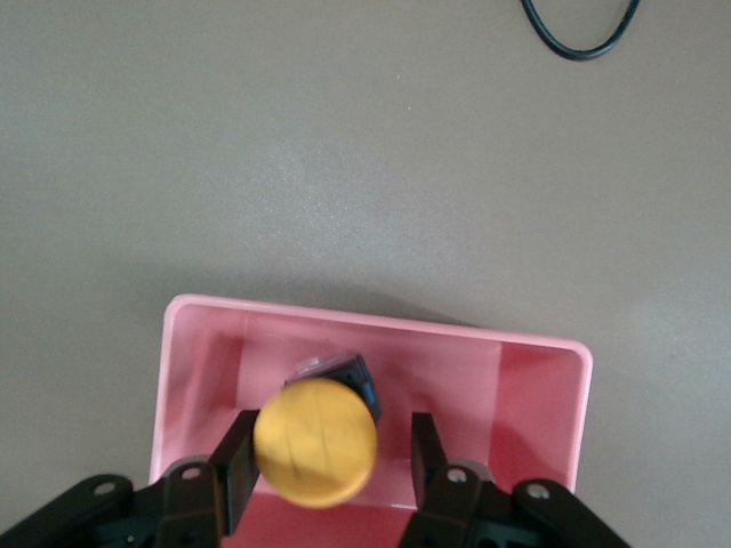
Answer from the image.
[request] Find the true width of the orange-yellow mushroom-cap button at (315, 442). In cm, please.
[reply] I'd say 3.8 centimeters.
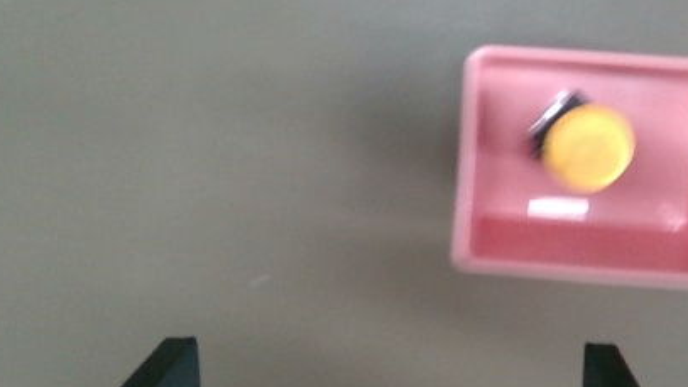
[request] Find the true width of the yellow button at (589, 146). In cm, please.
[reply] I'd say 4.2 centimeters.
